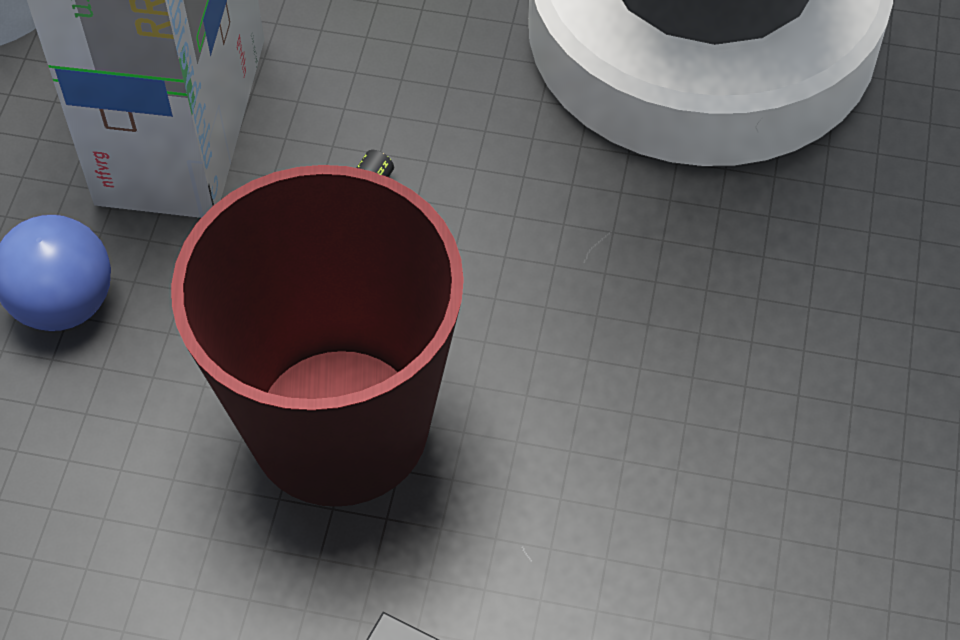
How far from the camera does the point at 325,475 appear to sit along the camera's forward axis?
18.96 inches

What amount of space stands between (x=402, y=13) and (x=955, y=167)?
0.195 meters

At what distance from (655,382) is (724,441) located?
2.8cm

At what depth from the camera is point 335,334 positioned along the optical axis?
524 millimetres

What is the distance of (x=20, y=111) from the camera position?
23.05 inches

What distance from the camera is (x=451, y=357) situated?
53.4 centimetres

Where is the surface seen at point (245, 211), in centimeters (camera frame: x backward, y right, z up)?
(-47.3, -6.4, 2.9)

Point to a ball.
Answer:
[53,272]

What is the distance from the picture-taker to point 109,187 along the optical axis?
0.554m

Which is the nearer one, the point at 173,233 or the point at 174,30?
the point at 174,30

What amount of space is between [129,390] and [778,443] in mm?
196

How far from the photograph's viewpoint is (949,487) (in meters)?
0.510

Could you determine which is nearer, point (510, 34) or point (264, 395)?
point (264, 395)

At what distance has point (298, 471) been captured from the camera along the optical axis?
1.581 feet

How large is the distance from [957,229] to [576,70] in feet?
0.434

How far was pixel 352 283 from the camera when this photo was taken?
50.6 centimetres

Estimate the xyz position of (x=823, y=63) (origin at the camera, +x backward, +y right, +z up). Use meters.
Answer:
(-0.550, 0.108, 0.081)

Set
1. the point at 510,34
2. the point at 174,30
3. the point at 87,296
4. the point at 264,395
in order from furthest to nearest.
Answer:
the point at 510,34
the point at 87,296
the point at 174,30
the point at 264,395
